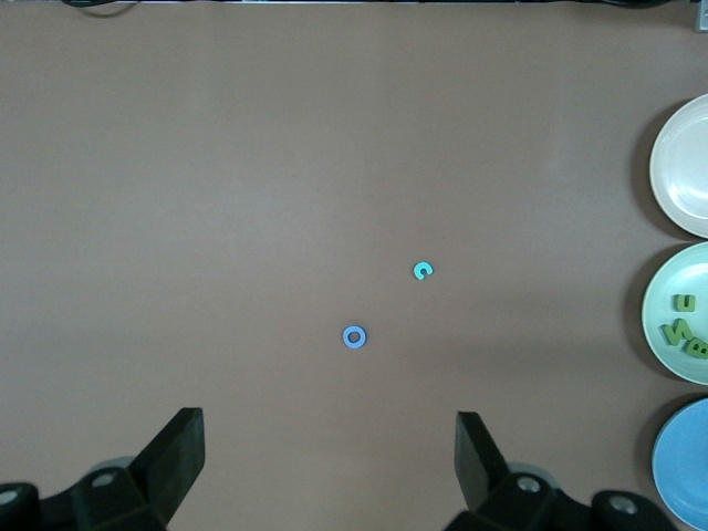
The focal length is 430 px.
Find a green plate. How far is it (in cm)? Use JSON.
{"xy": [675, 323], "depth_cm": 60.0}
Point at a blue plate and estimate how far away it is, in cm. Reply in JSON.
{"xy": [679, 465], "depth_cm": 60.3}
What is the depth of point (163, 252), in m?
0.637
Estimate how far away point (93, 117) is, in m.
0.634
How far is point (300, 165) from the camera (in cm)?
62.1
